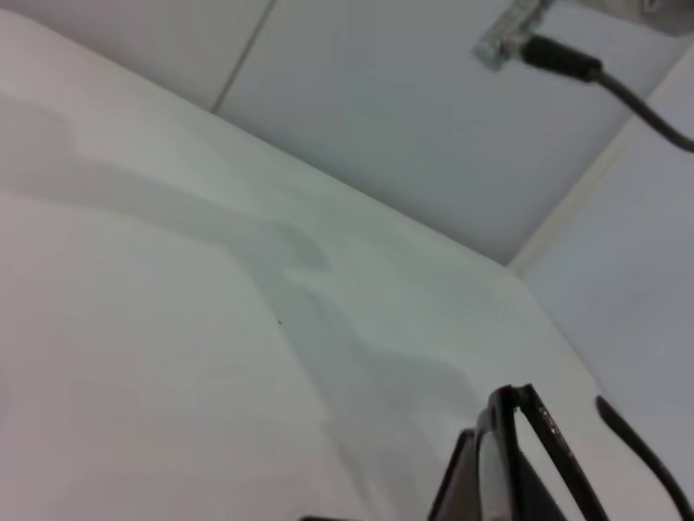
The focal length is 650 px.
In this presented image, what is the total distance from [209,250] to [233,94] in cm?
24.4

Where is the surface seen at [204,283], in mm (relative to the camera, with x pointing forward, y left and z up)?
(356, 81, -12)

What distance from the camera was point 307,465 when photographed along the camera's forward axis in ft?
0.951

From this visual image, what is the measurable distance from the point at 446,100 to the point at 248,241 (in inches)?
11.23

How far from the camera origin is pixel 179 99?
1.869 ft

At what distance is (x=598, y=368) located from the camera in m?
0.599

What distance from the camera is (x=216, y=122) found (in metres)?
0.577

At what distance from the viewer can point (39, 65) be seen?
0.458 meters

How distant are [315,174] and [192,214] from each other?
222 millimetres

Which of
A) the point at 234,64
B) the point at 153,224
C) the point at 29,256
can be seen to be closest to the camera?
the point at 29,256

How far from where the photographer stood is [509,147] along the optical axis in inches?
25.93

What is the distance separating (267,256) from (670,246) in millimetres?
365

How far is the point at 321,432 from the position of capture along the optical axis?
1.025ft

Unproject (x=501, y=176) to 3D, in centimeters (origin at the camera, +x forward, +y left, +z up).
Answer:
(67.4, -15.1, 8.8)

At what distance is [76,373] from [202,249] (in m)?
0.142

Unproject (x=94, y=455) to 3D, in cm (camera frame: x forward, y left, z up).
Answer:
(22.9, 9.0, -6.7)

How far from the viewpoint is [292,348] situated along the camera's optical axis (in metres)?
0.355

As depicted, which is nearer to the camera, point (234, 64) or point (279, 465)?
point (279, 465)

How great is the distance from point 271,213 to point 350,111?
0.171 metres

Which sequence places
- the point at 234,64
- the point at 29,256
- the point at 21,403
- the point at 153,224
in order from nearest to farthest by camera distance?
1. the point at 21,403
2. the point at 29,256
3. the point at 153,224
4. the point at 234,64

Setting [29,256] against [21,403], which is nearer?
[21,403]

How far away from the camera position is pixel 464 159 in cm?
65.7

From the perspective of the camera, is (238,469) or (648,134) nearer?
(238,469)
